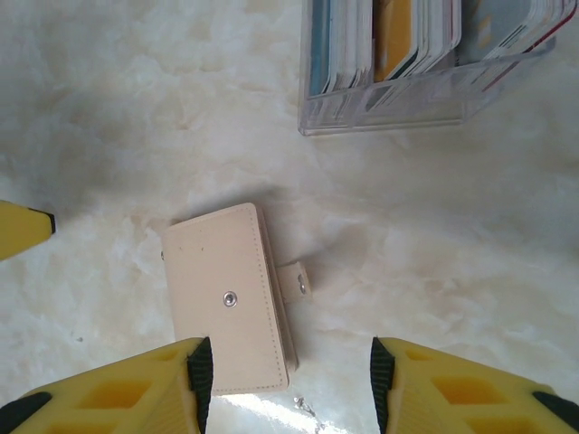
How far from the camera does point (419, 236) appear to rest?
19.5 cm

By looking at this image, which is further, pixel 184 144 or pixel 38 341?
pixel 38 341

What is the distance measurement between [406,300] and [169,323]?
0.157 meters

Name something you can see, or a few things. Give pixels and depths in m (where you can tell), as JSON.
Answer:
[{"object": "credit cards", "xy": [394, 37], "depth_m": 0.152}, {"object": "clear tray", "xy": [388, 113]}]

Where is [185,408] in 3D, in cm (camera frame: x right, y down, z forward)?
(-2.3, 4.0, 7.6)

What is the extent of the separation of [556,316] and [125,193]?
27.9cm

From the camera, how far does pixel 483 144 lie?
18.9cm

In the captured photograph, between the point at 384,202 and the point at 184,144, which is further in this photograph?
the point at 184,144

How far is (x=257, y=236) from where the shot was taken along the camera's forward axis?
20.3 centimetres

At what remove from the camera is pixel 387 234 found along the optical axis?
201 millimetres

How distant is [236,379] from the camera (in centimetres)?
20.1

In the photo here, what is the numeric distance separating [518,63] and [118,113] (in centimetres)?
26.6

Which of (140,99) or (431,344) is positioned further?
(140,99)

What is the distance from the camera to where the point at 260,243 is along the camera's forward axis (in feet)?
0.664

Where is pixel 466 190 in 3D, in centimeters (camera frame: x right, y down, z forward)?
(9.5, -1.6, 19.0)

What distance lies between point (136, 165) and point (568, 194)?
0.271 metres

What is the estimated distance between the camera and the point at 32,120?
0.311 metres

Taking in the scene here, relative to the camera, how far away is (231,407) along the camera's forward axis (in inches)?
8.77
